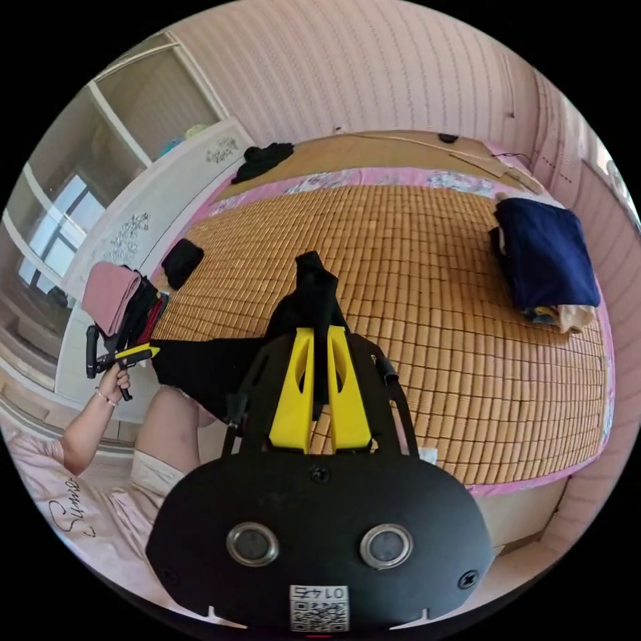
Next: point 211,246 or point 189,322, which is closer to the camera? point 189,322
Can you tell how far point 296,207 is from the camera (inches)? 22.0
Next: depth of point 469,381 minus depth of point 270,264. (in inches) -8.6
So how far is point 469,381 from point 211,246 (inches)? 35.1
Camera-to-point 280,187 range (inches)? 26.6
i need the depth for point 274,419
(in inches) 2.5
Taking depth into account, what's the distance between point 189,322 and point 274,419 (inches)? 22.4
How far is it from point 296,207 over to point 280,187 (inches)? 9.9
